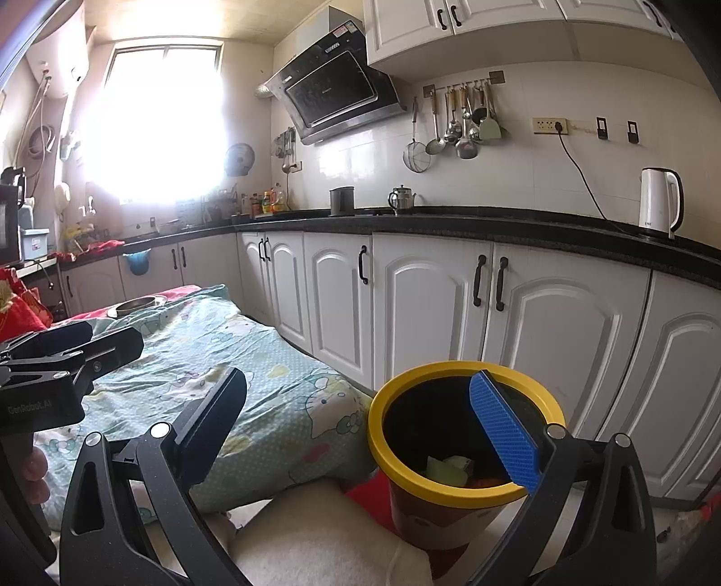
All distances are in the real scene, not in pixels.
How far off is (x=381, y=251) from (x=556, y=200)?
751 mm

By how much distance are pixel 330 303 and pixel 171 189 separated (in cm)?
174.5

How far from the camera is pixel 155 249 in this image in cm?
132.6

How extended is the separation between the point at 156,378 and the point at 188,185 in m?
2.114

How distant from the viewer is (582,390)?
46.1 cm

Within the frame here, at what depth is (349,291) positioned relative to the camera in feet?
3.275

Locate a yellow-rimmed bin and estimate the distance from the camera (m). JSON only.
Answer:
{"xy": [377, 424], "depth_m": 0.318}

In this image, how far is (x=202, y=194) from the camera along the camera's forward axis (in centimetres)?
189.5

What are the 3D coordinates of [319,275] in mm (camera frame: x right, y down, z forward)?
(-154, -82, 1108)

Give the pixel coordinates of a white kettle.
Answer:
(658, 203)

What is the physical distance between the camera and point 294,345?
1.453m

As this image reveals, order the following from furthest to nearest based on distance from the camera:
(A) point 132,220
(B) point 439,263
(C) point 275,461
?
(A) point 132,220 → (B) point 439,263 → (C) point 275,461

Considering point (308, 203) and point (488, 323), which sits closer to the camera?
point (488, 323)

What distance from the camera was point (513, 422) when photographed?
0.242 ft

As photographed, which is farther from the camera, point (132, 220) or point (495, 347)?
point (132, 220)

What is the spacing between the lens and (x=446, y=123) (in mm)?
1074

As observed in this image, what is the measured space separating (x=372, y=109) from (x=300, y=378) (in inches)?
56.76

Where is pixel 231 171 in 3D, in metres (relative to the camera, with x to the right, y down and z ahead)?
(-1.081, -1.066, 2.014)

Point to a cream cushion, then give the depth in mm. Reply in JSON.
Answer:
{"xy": [316, 532], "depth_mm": 186}

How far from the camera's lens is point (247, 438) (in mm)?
230
